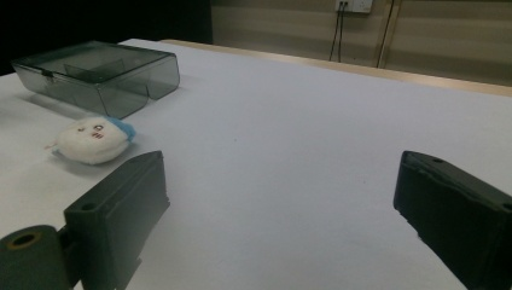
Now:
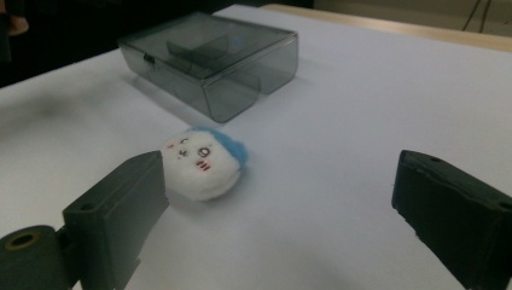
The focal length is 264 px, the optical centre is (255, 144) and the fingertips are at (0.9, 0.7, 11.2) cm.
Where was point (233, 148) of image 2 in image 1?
[122, 126]
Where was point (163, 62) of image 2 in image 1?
[60, 74]
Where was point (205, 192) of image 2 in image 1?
[100, 153]
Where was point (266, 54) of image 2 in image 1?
[150, 68]
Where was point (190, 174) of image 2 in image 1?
[87, 141]
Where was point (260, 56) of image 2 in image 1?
[146, 68]
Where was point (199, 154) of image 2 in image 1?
[94, 129]
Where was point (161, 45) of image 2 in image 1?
[58, 65]
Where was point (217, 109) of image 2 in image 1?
[113, 111]
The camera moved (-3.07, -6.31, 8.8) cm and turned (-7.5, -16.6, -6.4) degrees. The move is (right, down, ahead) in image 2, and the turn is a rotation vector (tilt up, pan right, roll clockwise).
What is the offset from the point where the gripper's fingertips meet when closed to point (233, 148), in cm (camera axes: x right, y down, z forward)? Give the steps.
Match in image 1: (122, 126)
Lens distortion: small
With the camera's turn undone = (122, 126) rotated by (7.5, 16.6, 6.4) degrees = (210, 84)
Parallax in y = 84 - 148 = -64 px
Pixels from centre = 84 - 144 = -60 px
Depth = (focal length * move down - pixels from centre * move ahead) / parallax = (264 * (-6.31) - (-60) * 8.8) / (-64) = (-1665.84 - (-528)) / (-64) = -1137.84 / (-64) = 17.8 cm
Right of the camera = (x - centre x) * depth / focal length = (233 - 255) * 17.8 / 264 = -1.5 cm
Down from the camera = (y - centre y) * depth / focal length = (148 - 144) * 17.8 / 264 = 0.3 cm
From the fingertips = (right, down, depth) - fingertips = (-1.5, 0.3, 17.8) - (0.9, 0.7, 11.2) = (-2.4, -0.4, 6.6) cm
Between the fingers? no
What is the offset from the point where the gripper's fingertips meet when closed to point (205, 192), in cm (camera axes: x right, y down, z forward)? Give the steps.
Match in image 1: (100, 153)
Lens distortion: small
With the camera's turn undone = (100, 153) rotated by (7.5, 16.6, 6.4) degrees = (191, 108)
Parallax in y = 108 - 192 = -84 px
Pixels from centre = 108 - 144 = -36 px
Depth = (focal length * move down - pixels from centre * move ahead) / parallax = (264 * (-6.31) - (-36) * 8.8) / (-84) = (-1665.84 - (-316.8)) / (-84) = -1349.04 / (-84) = 16.1 cm
Right of the camera = (x - centre x) * depth / focal length = (205 - 255) * 16.1 / 264 = -3.0 cm
Down from the camera = (y - centre y) * depth / focal length = (192 - 144) * 16.1 / 264 = 2.9 cm
From the fingertips = (right, down, depth) - fingertips = (-3.0, 2.9, 16.1) - (0.9, 0.7, 11.2) = (-3.9, 2.2, 4.9) cm
Between the fingers? no
